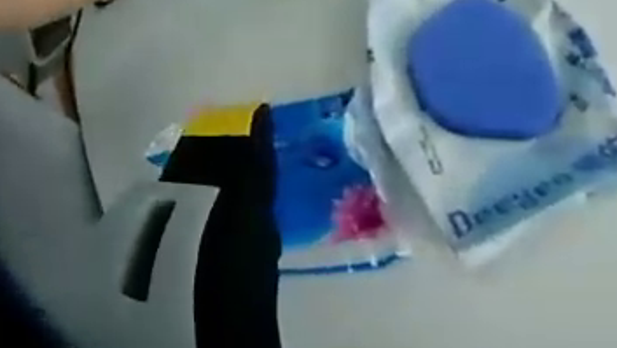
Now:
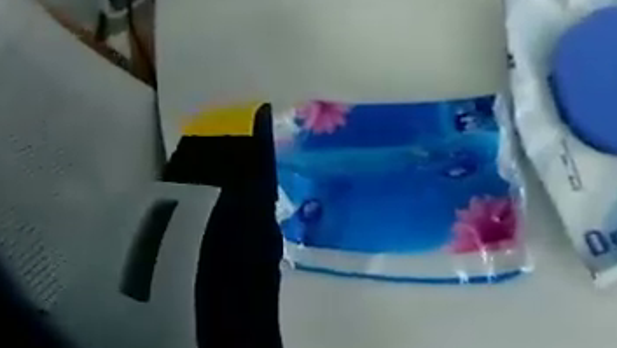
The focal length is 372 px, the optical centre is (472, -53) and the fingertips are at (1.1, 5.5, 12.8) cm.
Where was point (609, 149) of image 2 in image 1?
[468, 132]
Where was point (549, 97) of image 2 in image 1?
[408, 86]
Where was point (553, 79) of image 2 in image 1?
[411, 70]
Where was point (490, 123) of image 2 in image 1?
[351, 115]
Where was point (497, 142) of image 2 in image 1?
[343, 129]
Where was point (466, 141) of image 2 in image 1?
[325, 132]
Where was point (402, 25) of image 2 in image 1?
[277, 33]
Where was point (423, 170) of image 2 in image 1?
[289, 162]
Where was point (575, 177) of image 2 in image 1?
[436, 161]
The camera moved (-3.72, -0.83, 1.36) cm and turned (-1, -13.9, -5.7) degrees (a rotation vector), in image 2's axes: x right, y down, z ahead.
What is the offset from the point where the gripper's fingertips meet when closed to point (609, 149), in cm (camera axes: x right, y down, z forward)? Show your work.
Same point in image 1: (468, 132)
Lens distortion: too large to triangulate
Depth by eye ≈ 15.3 cm
Right of the camera ≈ 6.6 cm
Down from the camera ≈ 9.8 cm
From the fingertips = (right, down, depth) − fingertips = (6.6, 9.8, 15.3) − (1.1, 5.5, 12.8) = (5.5, 4.3, 2.5) cm
Is that point where the fingertips would close? no
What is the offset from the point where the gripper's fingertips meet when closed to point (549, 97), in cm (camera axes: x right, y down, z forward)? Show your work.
Same point in image 1: (408, 86)
Lens distortion: too large to triangulate
Depth by eye ≈ 18.9 cm
Right of the camera ≈ 4.2 cm
Down from the camera ≈ 8.2 cm
From the fingertips = (right, down, depth) − fingertips = (4.2, 8.2, 18.9) − (1.1, 5.5, 12.8) = (3.1, 2.7, 6.1) cm
Is that point where the fingertips would close? no
